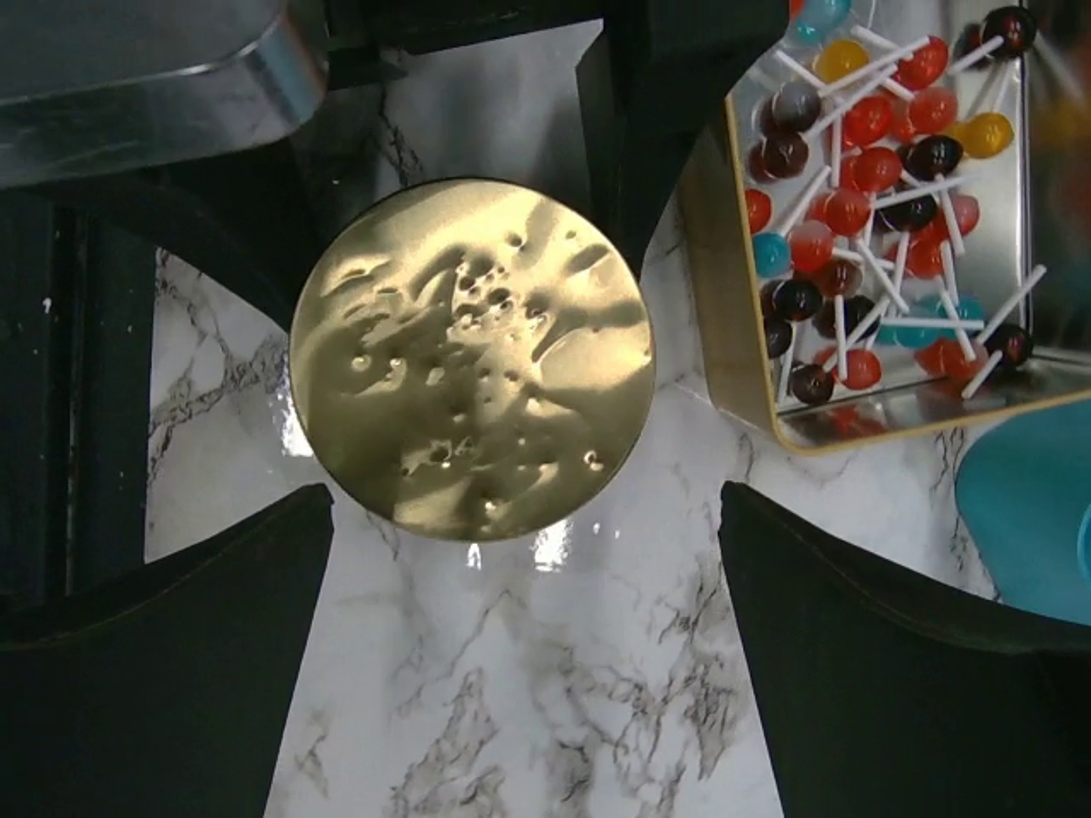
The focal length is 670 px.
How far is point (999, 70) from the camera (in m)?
0.214
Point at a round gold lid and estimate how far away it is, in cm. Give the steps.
Position in the image: (471, 367)
Edges: (290, 359), (652, 359)
Size in pixels = 652 − 290 = 362 px
Actual size ≈ 7.9 cm
Distance = focal length × actual size ÷ size in pixels = 670 × 7.9 ÷ 362 = 14.6 cm
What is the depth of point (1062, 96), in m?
0.205
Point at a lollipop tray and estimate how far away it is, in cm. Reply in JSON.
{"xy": [1028, 179], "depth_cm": 22.1}
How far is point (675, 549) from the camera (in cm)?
23.7
